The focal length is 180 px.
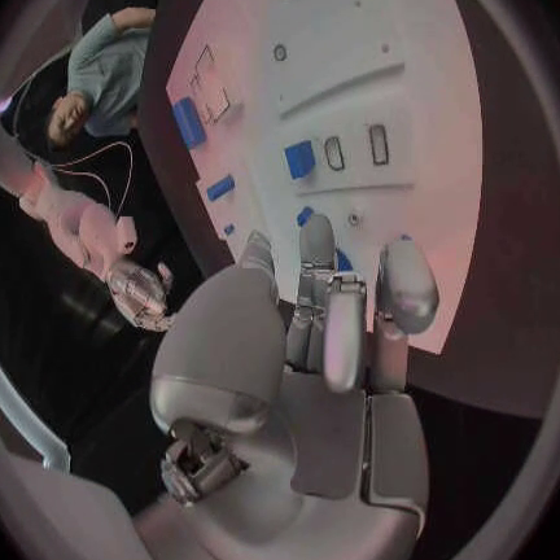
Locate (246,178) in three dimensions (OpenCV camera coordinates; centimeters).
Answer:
(-4.3, -10.6, 20.9)

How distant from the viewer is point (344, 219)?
15.6 centimetres

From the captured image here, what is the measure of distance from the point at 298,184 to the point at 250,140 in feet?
0.240

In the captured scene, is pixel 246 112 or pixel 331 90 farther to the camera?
pixel 246 112

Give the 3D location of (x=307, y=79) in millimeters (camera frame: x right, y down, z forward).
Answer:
(23, -122, 98)

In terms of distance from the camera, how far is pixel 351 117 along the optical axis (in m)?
0.099

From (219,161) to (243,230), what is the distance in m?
0.096

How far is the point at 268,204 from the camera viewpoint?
210 mm

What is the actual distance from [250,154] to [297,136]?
7.2cm

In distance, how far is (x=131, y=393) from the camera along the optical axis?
28.12 inches

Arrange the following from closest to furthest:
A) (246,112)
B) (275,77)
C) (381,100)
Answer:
(381,100)
(275,77)
(246,112)

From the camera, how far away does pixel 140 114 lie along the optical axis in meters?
0.315

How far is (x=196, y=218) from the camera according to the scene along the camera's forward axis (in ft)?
1.298

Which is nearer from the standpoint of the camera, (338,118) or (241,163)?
(338,118)

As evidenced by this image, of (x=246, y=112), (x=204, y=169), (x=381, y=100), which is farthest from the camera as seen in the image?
(x=204, y=169)

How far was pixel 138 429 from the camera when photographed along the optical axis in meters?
0.565

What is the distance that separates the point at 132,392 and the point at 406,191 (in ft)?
4.163

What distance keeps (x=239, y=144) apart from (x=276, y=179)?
0.065 m

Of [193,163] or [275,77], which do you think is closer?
[275,77]

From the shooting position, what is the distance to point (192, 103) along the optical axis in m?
0.179

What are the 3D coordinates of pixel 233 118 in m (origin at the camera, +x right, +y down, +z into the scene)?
(-0.054, -0.153, 0.168)

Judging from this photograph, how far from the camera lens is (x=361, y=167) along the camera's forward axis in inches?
4.54

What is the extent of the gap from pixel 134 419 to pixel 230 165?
1.063 m
